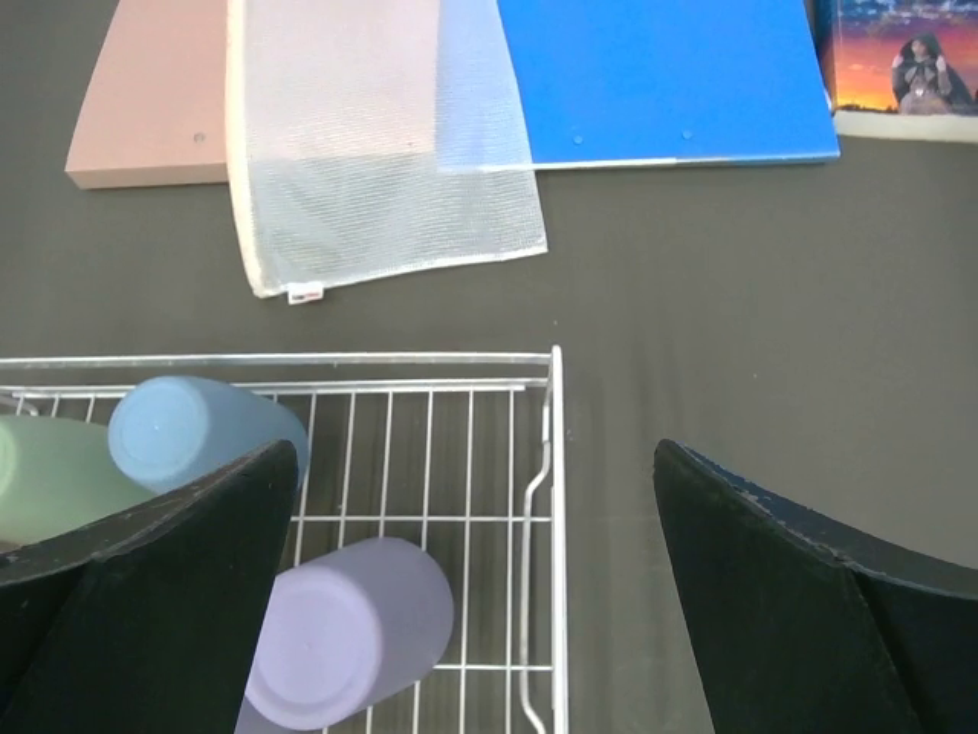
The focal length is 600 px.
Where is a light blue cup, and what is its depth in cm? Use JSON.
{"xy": [178, 428], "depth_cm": 28.7}
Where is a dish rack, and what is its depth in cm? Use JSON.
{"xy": [436, 447], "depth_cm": 42.9}
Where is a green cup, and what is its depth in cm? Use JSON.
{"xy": [63, 482], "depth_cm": 31.8}
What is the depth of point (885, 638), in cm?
6.4
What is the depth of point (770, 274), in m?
0.45
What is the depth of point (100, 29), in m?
0.56
